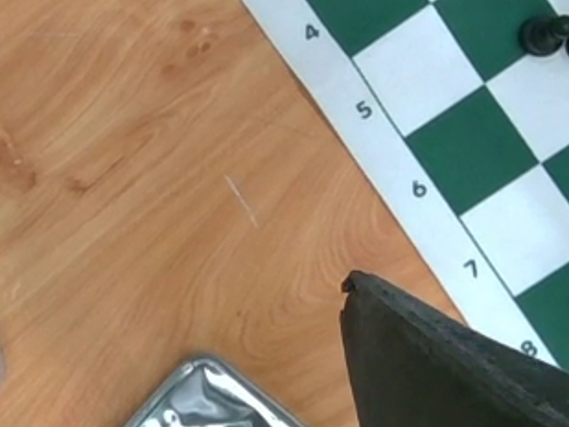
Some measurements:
depth from camera for the surface at (352, 306)
1: 0.151 m
2: 0.083 m
Answer: 1
Depth to the surface at (321, 280), please.
1: 0.667 m
2: 1.379 m
3: 0.323 m
Answer: 3
What distance is there between the surface at (50, 400) and the surface at (19, 207)?
1: 0.080 m
2: 0.048 m
Answer: 1
